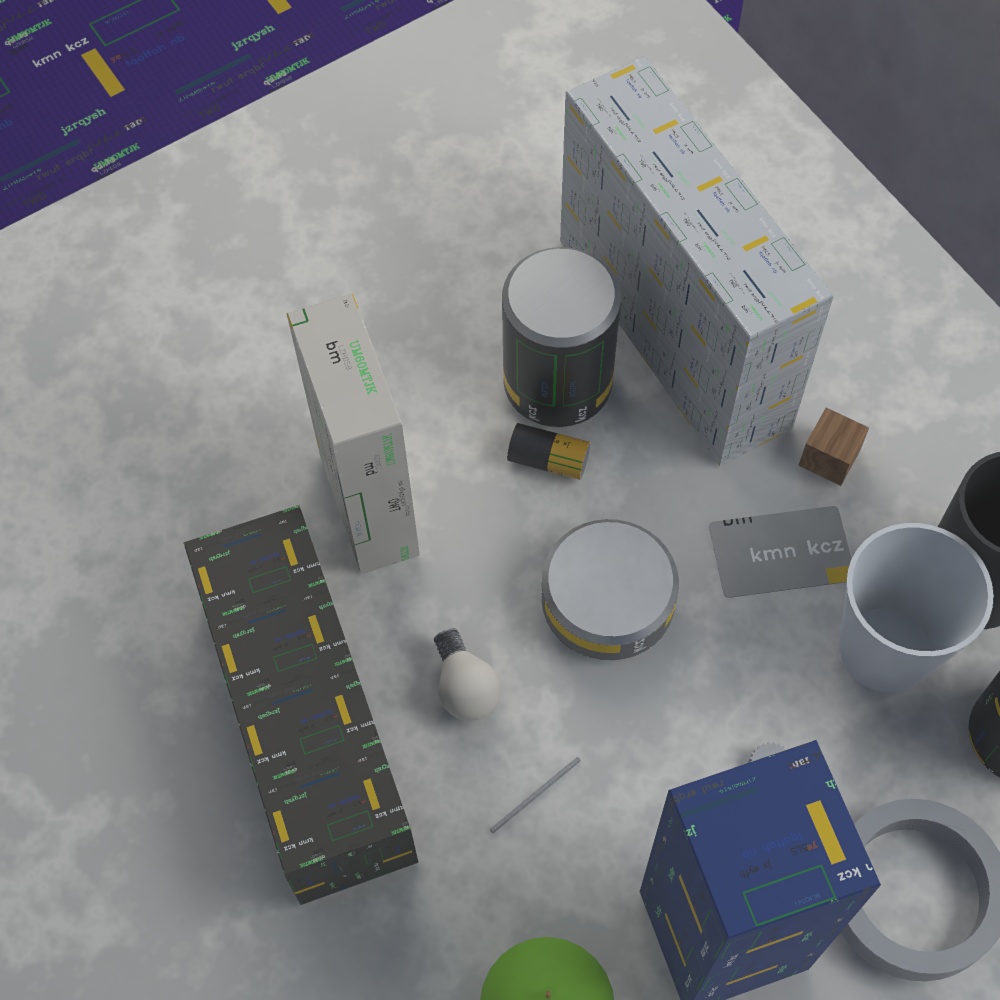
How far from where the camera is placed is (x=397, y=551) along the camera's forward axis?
3.384 feet

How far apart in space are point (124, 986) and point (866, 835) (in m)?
0.436

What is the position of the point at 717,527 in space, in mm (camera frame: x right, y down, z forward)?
(141, 18, 1055)

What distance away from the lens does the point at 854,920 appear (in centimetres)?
91.9

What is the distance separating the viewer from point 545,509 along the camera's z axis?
106.3 centimetres

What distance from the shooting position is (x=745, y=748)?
0.989 metres

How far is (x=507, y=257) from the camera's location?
1.152m

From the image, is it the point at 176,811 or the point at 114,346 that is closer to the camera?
the point at 176,811

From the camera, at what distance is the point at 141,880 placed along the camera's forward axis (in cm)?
95.8

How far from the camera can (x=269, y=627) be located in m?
0.949

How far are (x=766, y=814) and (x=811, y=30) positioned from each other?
2.972ft

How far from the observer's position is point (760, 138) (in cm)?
119.6

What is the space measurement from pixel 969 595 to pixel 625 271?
0.304 metres

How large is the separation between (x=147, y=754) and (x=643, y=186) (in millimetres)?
459

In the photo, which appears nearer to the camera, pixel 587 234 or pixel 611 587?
pixel 611 587

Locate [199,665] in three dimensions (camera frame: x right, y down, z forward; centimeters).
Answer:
(-18.8, 10.4, 101.7)

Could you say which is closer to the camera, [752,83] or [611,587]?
[611,587]
